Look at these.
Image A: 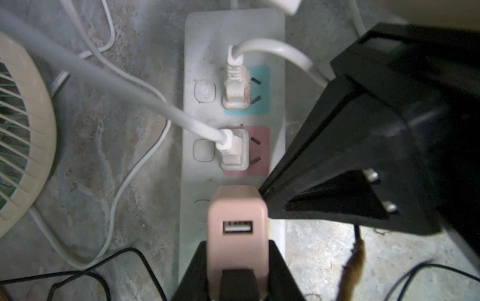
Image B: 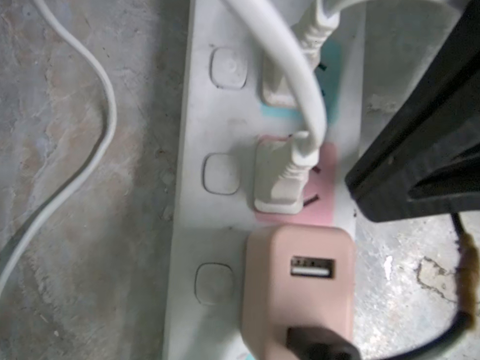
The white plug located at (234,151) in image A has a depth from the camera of 10.0 cm.
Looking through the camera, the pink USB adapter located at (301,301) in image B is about 9.0 cm away.
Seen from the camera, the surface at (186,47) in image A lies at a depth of 12.8 cm.
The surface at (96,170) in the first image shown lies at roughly 16.0 cm from the camera.
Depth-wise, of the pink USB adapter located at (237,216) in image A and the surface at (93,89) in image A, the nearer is the pink USB adapter located at (237,216) in image A.
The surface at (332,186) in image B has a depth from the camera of 14.4 cm.
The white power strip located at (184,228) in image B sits 13.1 cm from the camera.
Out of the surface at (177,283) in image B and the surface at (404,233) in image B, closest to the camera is the surface at (177,283) in image B.
